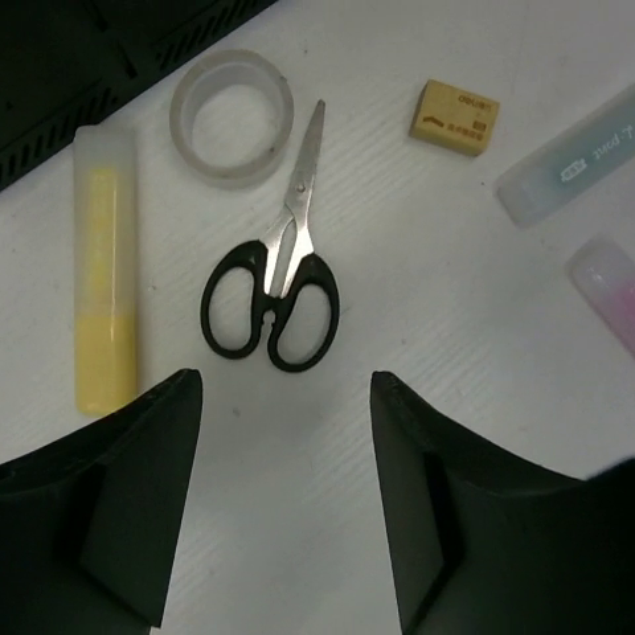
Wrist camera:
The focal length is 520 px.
If this photo were rotated 90 degrees counterclockwise, would the pink highlighter seen at (606,277) end up nearer the top or bottom?
A. top B. bottom
Answer: A
If you packed items into a bag while scanning the picture left to right, would the tape roll go in after the pink highlighter seen at (606,277)?
A. yes B. no
Answer: B
In OpenGL-style texture coordinates with v = 0 at the bottom of the image, which has the greater v, the pink highlighter seen at (606,277) or the tape roll?
A. the tape roll B. the pink highlighter
Answer: A
